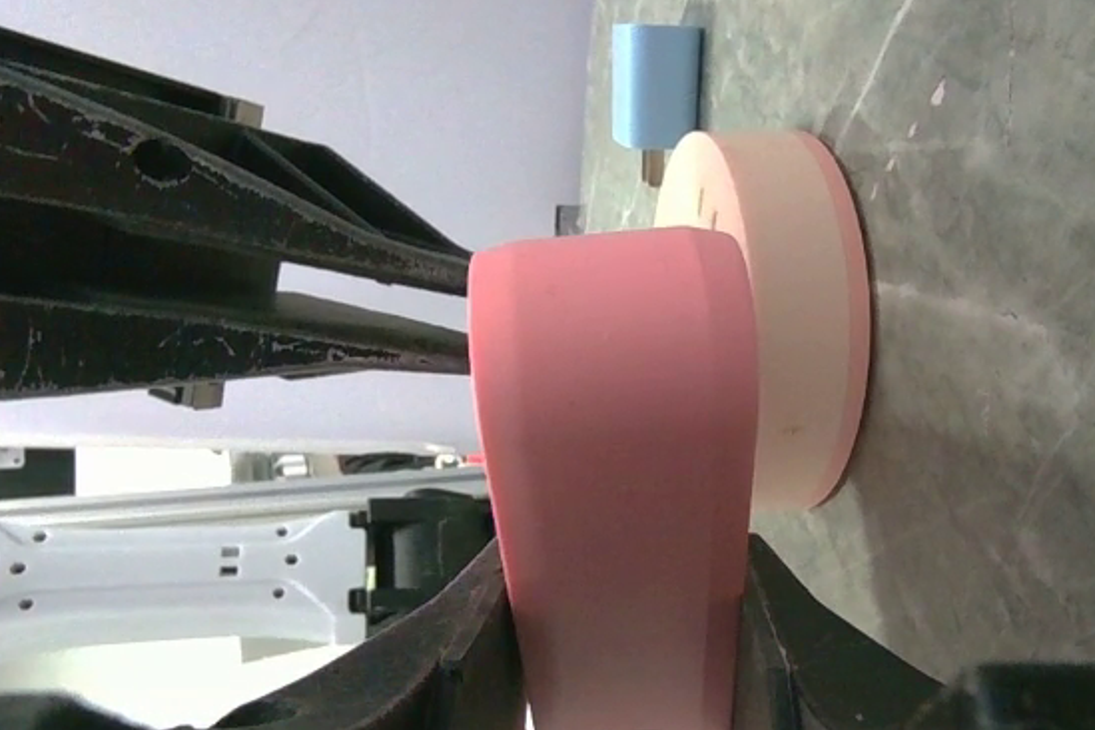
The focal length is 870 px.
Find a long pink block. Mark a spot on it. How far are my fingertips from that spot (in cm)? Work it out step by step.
Where the fingertips would meet: pixel (642, 547), depth ≈ 14.9 cm
Long pink block: pixel (615, 354), depth ≈ 9.0 cm
Ahead = object depth - fingertip depth = 9.0 - 14.9 = -5.9 cm
Right of the fingertips ≈ -0.1 cm
Down from the fingertips ≈ -2.7 cm
Total distance = √(ahead² + right² + down²) = √((-5.9)² + (-0.1)² + (-2.7)²) = 6.5 cm
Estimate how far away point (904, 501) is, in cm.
18.5
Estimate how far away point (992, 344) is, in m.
0.150
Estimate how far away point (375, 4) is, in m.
0.534
